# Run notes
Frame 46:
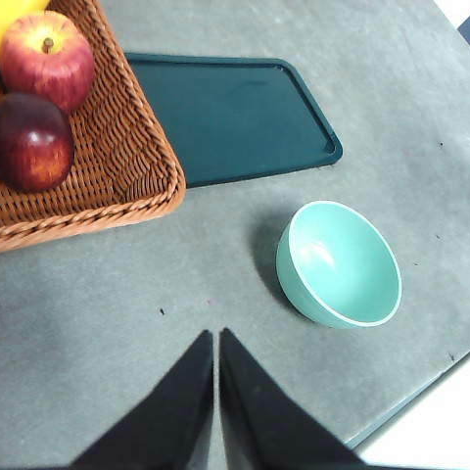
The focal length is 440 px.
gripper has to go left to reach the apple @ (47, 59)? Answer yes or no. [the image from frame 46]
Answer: Yes.
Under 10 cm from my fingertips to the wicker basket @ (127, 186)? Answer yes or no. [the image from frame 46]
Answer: No.
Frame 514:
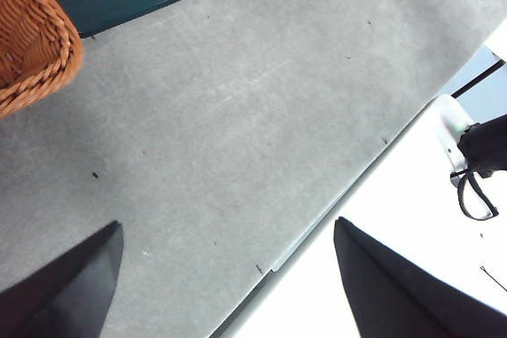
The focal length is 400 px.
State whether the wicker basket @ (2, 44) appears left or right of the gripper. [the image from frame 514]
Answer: Looks like left.
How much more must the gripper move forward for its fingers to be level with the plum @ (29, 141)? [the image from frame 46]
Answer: Something like 19.0 cm.
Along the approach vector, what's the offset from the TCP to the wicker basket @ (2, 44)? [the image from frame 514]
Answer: Looks like 20.6 cm.
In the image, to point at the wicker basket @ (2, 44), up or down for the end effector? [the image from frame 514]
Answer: Move the hand up.
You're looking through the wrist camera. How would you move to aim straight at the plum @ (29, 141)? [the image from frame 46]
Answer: 12.3 cm to the left and 2.7 cm up.
